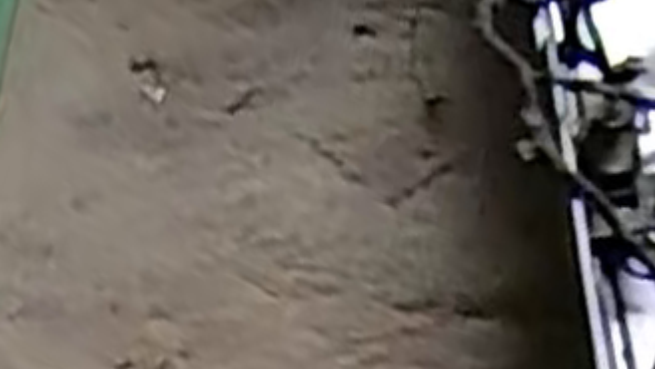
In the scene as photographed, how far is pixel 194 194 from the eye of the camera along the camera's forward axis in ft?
2.925

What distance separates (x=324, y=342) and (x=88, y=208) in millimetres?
165

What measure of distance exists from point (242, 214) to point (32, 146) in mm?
146

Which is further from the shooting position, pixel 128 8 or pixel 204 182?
pixel 128 8

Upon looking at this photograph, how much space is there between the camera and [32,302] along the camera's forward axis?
0.850 m

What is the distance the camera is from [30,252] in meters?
0.869

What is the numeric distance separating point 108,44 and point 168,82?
1.79 inches

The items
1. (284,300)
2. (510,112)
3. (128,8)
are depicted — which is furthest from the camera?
(128,8)

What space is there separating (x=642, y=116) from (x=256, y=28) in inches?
10.06

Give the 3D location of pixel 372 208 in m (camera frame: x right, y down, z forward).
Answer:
(0.026, 0.014, 0.871)

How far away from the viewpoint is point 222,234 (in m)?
0.862

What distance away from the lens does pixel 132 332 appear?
82.8cm

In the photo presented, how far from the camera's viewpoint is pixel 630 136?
87.3 centimetres

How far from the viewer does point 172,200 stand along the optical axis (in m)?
0.880

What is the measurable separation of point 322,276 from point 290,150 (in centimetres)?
10.3

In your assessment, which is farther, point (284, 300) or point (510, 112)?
point (510, 112)

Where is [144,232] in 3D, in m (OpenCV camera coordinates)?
(-0.103, 0.027, 0.869)

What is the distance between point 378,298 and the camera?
83.3 centimetres

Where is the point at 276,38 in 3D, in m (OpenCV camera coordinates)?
(-0.031, -0.090, 0.956)

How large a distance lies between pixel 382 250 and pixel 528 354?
0.102 m

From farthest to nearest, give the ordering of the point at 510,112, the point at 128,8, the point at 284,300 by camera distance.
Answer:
the point at 128,8
the point at 510,112
the point at 284,300

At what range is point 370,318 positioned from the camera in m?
0.826

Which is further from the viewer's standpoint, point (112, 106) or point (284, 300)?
point (112, 106)
